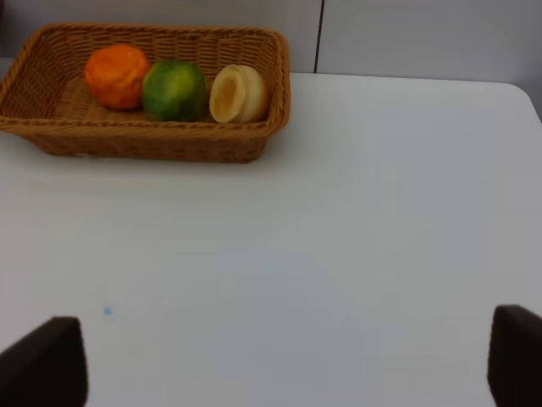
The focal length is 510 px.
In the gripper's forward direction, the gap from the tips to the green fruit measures 43.7 cm.
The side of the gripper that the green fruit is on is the left.
